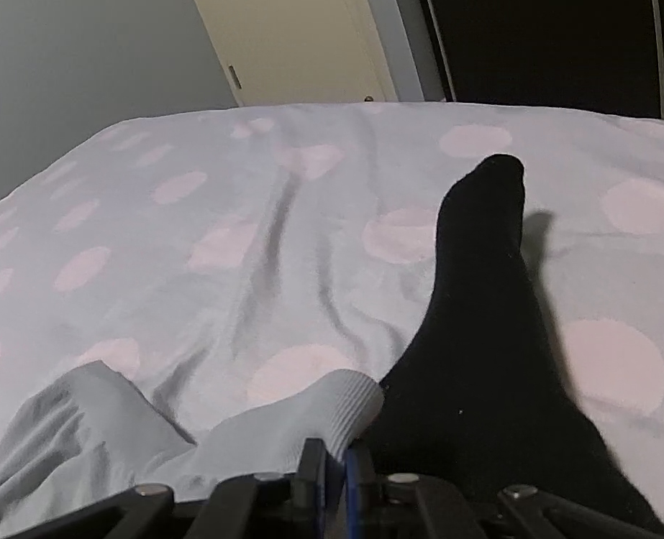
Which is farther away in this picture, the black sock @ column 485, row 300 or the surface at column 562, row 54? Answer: Farther: the surface at column 562, row 54
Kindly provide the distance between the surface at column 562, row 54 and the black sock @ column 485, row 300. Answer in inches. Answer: Around 53 in, point to point.
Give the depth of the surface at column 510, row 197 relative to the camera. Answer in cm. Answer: 28 cm or so.
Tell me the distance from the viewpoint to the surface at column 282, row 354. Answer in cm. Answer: Depth: 32 cm.
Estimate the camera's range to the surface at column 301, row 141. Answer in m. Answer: It's 0.58 m away.
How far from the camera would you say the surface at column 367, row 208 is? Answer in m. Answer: The surface at column 367, row 208 sits about 0.42 m away.
